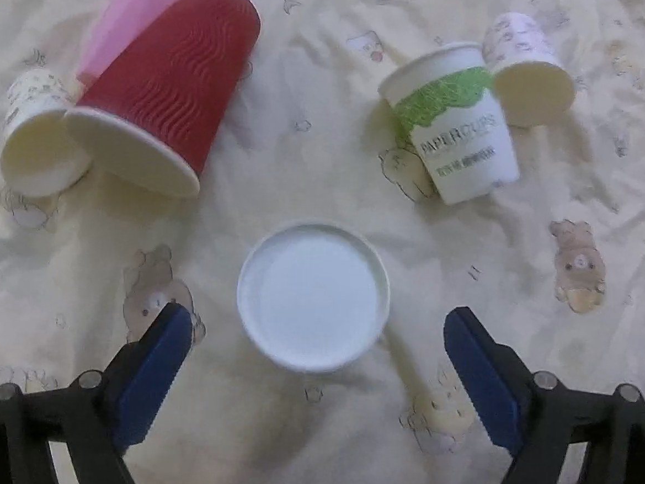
Query: If this photo were printed on clear film and viewed from the back, would the green-printed cup at <453, 122> be on the right or left of the plain white cup at <314, 294>?
Result: Left
Query: Assuming they are the same real size, which would fill more of this camera's frame, the plain white cup at <314, 294> or the green-printed cup at <453, 122>?
Result: The plain white cup
Query: Counting pixel columns from the left edge, does the green-printed cup at <453, 122> come before the middle column?
Result: No
Query: If the plain white cup at <314, 294> shifted slightly right in the frame, would the horizontal distance between the plain white cup at <314, 294> and the red ribbed cup at <165, 84> shrink?
Result: No
Query: For a person standing where the camera is and facing the same way, which hand, left or right, is farther from the red ribbed cup at <165, 84>?
Result: Right
Query: If y increases upward from the bottom of the image, is the y of the red ribbed cup at <165, 84> minus the y of the plain white cup at <314, 294> negative or positive?
Result: Positive
